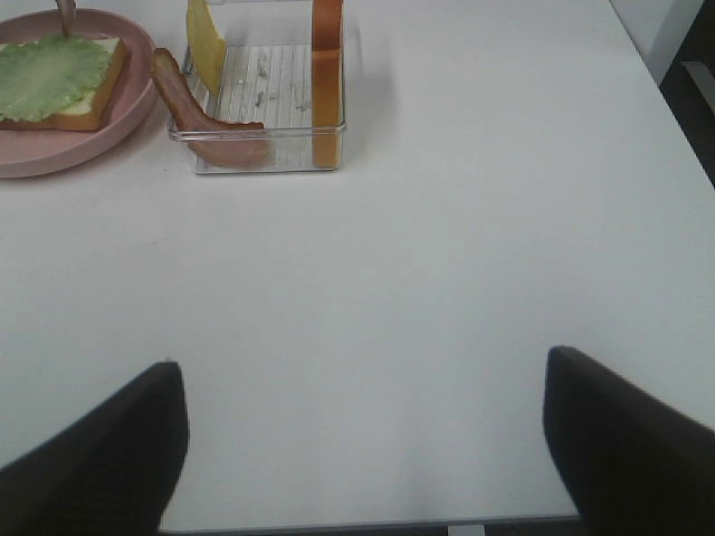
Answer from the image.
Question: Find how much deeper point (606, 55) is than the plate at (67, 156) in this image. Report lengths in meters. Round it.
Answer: 0.10 m

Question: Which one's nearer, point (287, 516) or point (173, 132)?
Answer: point (287, 516)

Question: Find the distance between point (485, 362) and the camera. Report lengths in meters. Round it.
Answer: 0.36 m

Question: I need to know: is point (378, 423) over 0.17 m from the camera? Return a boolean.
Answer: true

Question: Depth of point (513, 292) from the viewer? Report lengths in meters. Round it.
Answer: 0.39 m

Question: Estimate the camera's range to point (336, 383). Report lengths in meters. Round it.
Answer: 0.35 m

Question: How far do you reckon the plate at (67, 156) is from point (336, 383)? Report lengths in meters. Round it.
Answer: 0.28 m

